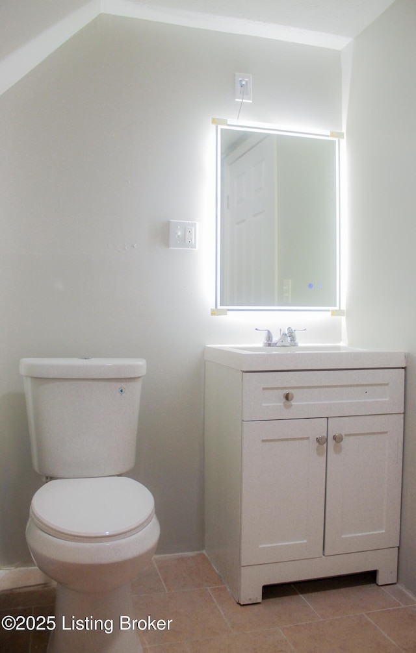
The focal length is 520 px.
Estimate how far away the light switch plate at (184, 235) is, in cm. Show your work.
Endpoints: (182, 221), (182, 249)
True size ~ 11.2 cm
Size in pixels = 249 - 221 = 28 px
Depth = focal length * true size / size in pixels = 520 * 11.2 / 28 = 208.0 cm
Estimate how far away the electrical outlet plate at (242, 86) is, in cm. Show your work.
Endpoints: (243, 73), (243, 102)
True size ~ 11.7 cm
Size in pixels = 102 - 73 = 29 px
Depth = focal length * true size / size in pixels = 520 * 11.7 / 29 = 209.8 cm
